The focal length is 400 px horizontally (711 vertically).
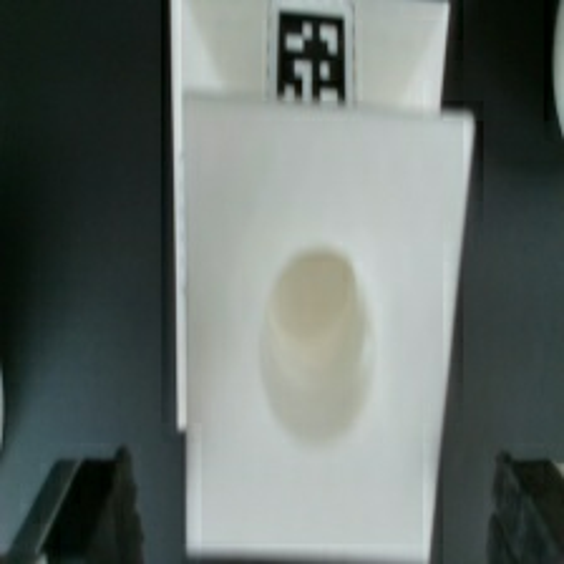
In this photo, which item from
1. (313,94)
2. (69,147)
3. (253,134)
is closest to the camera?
(253,134)

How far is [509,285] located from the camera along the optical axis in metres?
0.149

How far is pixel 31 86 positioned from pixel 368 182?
120 mm

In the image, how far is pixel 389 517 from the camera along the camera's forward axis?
8.8 centimetres

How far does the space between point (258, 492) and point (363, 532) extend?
0.024 metres

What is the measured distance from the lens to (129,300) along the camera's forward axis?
0.148 metres

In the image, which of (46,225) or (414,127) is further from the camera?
(46,225)

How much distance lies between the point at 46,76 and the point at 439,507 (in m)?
0.173

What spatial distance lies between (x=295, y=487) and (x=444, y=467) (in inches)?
3.89

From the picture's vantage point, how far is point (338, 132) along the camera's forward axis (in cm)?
7.6

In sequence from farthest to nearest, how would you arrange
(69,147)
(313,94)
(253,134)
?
(69,147) > (313,94) > (253,134)

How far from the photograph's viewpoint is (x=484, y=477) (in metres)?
0.163

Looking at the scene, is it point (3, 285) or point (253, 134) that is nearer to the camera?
point (253, 134)

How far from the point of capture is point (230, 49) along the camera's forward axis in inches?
4.45

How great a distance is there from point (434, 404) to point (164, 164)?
0.099 metres

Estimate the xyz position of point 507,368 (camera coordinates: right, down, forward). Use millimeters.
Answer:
(86, 20, 155)

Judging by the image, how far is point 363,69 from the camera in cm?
11.8

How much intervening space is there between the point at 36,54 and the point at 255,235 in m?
0.102

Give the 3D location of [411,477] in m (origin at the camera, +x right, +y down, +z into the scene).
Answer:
(0.028, 0.025, 0.087)

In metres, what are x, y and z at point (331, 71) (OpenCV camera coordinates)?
(0.013, -0.034, 0.117)

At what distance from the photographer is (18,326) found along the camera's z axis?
149 mm

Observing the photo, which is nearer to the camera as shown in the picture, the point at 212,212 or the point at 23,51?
the point at 212,212

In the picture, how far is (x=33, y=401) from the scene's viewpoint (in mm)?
154
